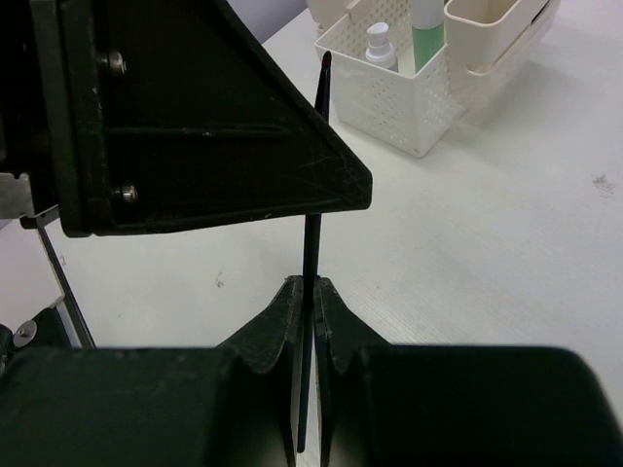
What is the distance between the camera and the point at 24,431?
30 mm
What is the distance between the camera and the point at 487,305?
299 mm
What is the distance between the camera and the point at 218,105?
101 mm
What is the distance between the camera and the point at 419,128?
353 mm
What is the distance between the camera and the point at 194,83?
97 mm
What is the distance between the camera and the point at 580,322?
274 mm
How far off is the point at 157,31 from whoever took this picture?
91 mm
